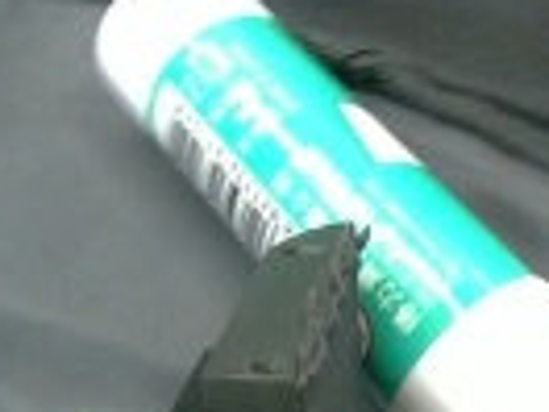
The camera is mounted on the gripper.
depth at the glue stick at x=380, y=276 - 4 inches.
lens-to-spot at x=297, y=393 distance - 3 inches.
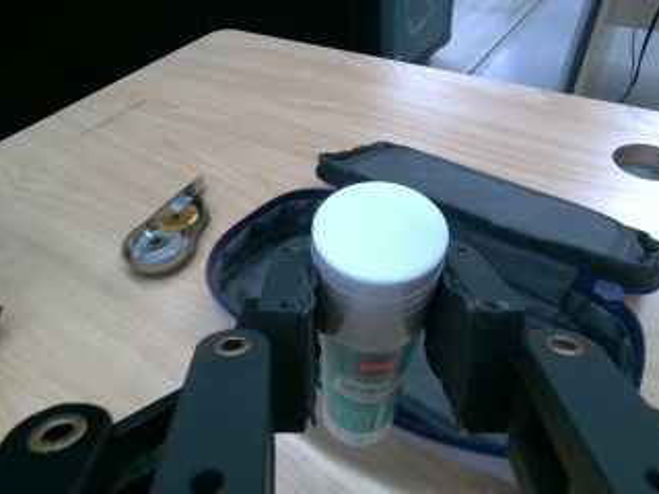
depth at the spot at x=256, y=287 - 11 inches.
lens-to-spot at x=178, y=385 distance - 10 inches.
